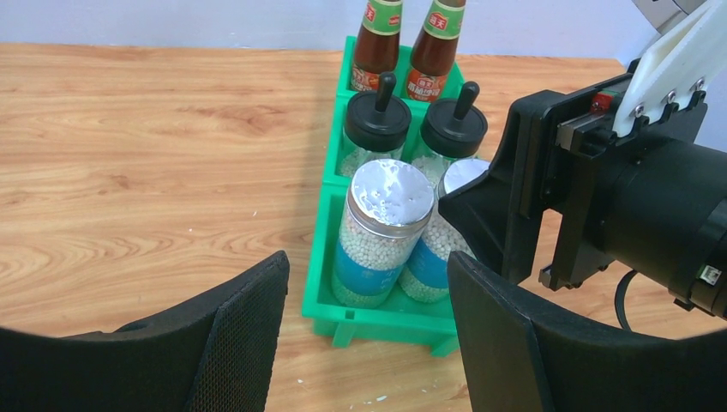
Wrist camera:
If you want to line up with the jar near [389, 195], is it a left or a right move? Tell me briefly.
The jar near [389, 195] is positioned to the gripper's right.

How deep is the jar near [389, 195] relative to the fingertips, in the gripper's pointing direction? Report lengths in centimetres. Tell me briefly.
Along the tool axis, the jar near [389, 195] sits beyond the tool tip by 7.9 cm.

